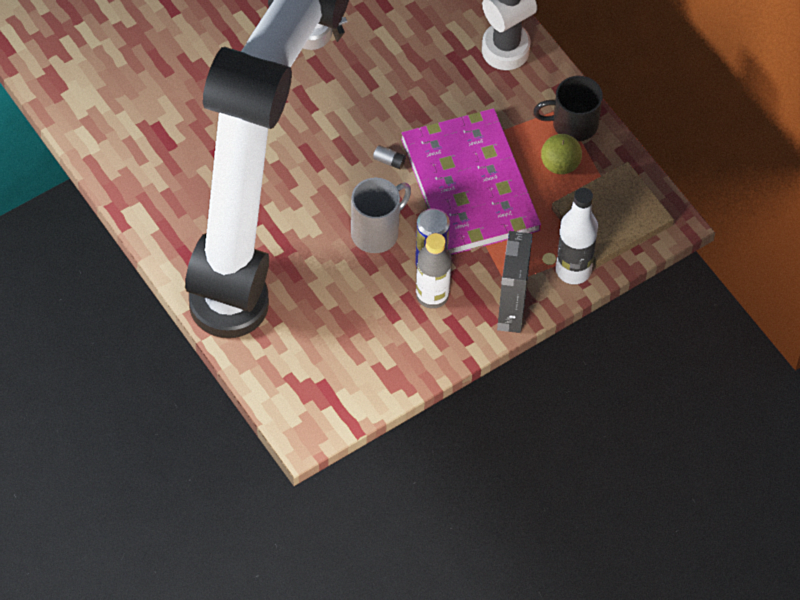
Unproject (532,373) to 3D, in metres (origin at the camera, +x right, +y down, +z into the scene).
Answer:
(0.253, 0.140, 6.062)

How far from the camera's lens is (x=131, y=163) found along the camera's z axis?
539.1cm

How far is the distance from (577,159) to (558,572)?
0.89 meters

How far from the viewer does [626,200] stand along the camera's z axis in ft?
17.55

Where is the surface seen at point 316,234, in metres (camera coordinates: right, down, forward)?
(-0.140, -0.110, 5.328)

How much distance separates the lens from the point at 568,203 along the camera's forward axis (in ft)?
17.53

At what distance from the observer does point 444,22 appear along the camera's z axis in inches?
218.51

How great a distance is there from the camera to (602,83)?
6198 mm

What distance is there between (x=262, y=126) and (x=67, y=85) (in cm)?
69.8

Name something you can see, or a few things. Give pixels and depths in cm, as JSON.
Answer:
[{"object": "battery", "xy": [389, 157], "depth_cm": 537.9}, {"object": "box", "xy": [620, 212], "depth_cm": 533.6}]

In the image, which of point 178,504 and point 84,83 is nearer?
point 84,83

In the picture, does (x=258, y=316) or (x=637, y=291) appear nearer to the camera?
(x=258, y=316)

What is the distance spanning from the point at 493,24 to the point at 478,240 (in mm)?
388

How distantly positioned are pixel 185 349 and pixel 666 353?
3.026 feet

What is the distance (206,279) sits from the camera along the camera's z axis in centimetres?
512.3

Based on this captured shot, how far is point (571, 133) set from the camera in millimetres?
5411

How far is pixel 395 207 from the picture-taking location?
205.79 inches

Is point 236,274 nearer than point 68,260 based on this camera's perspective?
Yes
